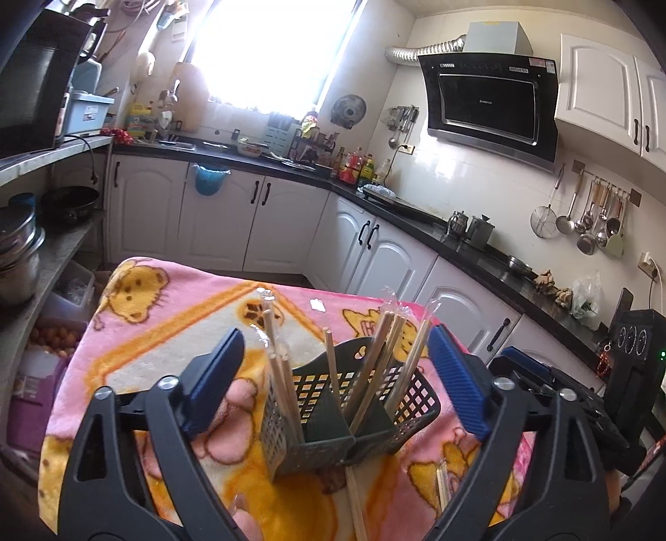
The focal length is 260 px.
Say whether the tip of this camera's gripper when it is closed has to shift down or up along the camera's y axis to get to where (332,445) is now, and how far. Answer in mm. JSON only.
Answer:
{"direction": "down", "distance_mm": 119}

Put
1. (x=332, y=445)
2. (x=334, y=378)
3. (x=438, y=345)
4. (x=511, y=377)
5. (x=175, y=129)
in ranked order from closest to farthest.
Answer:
(x=438, y=345)
(x=511, y=377)
(x=332, y=445)
(x=334, y=378)
(x=175, y=129)

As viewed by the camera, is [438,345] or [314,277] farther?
[314,277]

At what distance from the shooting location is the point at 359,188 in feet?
5.188

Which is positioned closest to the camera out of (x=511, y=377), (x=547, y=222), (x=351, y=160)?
(x=511, y=377)

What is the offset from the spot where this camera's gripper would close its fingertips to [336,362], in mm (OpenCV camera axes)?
(4, 58, 103)

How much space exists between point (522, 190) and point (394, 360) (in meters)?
1.305

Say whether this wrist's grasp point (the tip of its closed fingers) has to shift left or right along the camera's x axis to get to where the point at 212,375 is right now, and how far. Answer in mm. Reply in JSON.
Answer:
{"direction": "left", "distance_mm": 45}

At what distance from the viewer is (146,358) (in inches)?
10.64

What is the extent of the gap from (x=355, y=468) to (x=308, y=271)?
1.454 metres

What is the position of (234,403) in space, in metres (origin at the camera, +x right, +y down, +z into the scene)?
(-0.121, 0.170, 0.267)

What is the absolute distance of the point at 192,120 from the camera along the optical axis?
129.7 cm

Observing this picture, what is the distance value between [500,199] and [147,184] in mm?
1813

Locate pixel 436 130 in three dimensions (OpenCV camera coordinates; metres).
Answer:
(0.670, -0.877, 1.402)

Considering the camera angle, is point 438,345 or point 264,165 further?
point 264,165

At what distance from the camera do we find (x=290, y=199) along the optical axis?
1391 mm

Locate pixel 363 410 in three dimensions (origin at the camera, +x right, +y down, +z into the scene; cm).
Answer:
(3.4, 15.7, 24.5)

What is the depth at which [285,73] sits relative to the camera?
4.936 ft

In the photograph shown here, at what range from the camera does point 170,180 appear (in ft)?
3.305

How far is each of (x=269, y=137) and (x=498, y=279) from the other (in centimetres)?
166.5

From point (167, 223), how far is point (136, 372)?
1.091 metres

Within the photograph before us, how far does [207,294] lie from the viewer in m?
0.458

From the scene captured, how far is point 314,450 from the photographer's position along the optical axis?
17.9 centimetres

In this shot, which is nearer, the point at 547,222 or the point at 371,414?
the point at 371,414

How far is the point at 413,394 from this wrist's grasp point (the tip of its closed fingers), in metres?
0.209

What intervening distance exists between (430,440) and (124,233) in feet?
4.770

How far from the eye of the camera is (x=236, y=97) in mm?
1427
